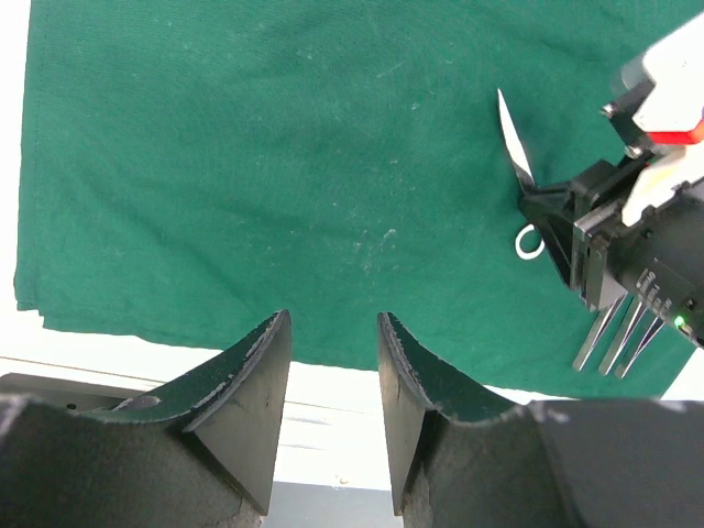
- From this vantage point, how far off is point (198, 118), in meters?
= 0.254
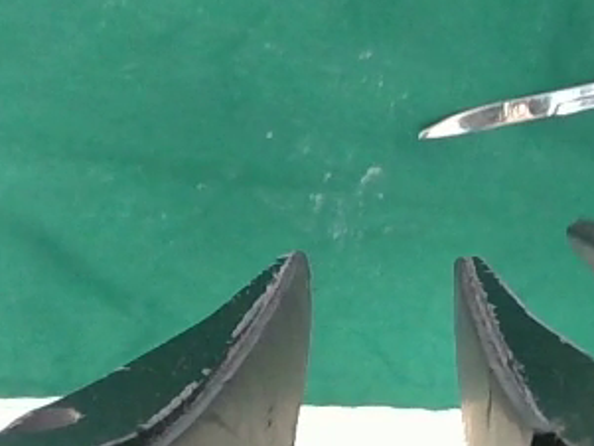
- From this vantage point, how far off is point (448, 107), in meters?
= 0.321
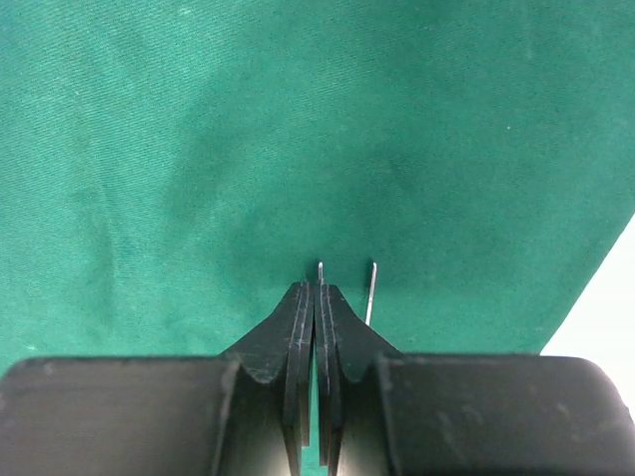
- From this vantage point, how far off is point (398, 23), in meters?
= 0.105
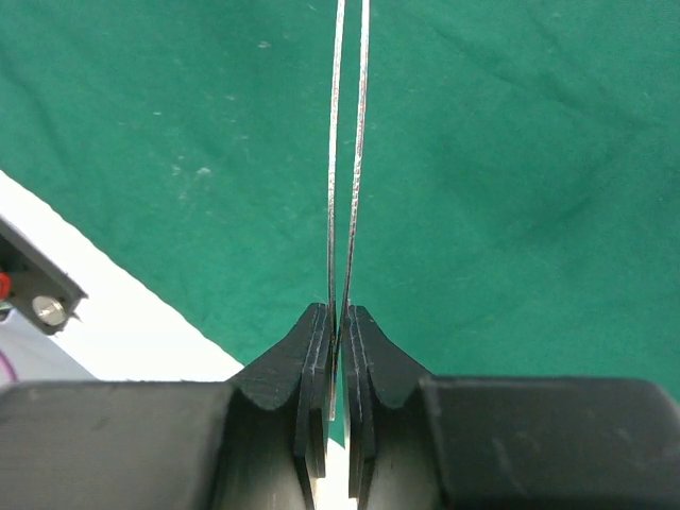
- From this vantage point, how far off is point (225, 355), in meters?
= 0.340
